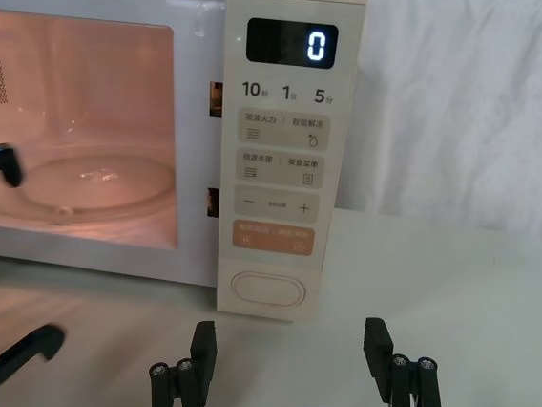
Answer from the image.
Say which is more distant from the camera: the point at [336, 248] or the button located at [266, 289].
point at [336, 248]

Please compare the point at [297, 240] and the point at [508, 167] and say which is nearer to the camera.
point at [297, 240]

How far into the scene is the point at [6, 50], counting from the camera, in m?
0.472

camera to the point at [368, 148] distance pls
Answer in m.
0.591

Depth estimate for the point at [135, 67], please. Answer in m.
0.542

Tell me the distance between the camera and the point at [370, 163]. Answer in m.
0.599

